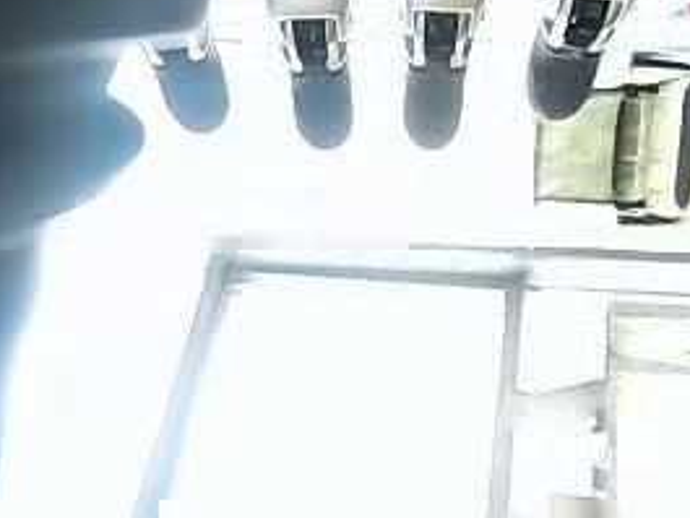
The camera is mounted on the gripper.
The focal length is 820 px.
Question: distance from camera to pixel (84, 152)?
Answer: 71mm.

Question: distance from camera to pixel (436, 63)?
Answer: 176mm.

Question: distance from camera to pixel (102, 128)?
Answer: 72mm.

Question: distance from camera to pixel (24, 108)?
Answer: 66mm.

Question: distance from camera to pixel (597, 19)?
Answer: 165mm.

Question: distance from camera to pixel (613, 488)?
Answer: 1898mm.

